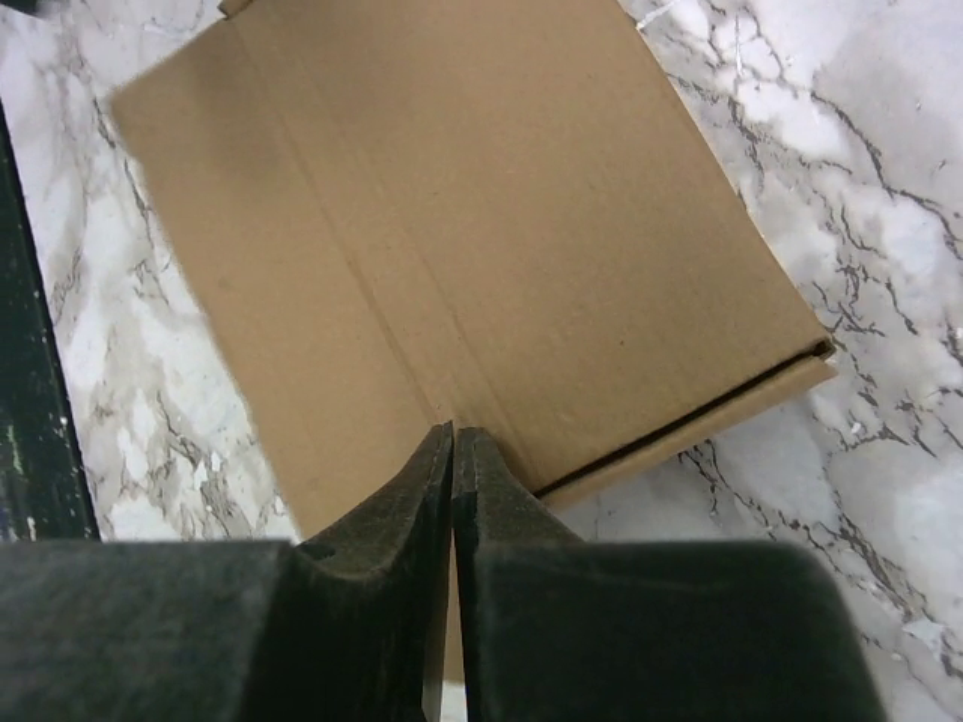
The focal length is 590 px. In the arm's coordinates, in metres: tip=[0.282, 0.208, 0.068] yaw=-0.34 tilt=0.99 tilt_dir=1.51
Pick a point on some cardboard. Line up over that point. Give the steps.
Cardboard: pixel (456, 209)
Spot straight below the gripper: (457, 436)
Error right in the image: about 0.000 m
Error up in the image: about 0.058 m
Image right, in the arm's axes = (cos(yaw), sin(yaw)) = (cos(-0.34), sin(-0.34)) = (0.943, -0.333)
Image up, in the arm's axes = (-sin(yaw), cos(yaw)) = (0.333, 0.943)
Move = error right * image right + error up * image up = 0.000 * (0.943, -0.333) + 0.058 * (0.333, 0.943) = (0.019, 0.055) m
New position = tip + move = (0.282, 0.208) + (0.019, 0.055) = (0.301, 0.263) m
Length of the move = sqrt(0.019^2 + 0.055^2) = 0.058 m
Already lined up (within 0.02 m)? 0.058 >= 0.02, so no
